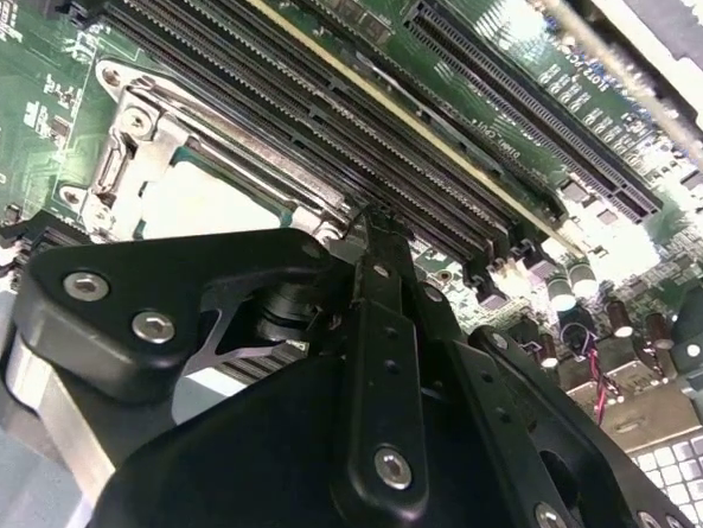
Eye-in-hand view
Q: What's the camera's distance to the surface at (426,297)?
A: 12.1 centimetres
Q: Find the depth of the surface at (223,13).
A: 11.9 centimetres
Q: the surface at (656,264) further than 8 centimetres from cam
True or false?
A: True
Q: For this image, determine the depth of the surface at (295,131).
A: 13.9 centimetres
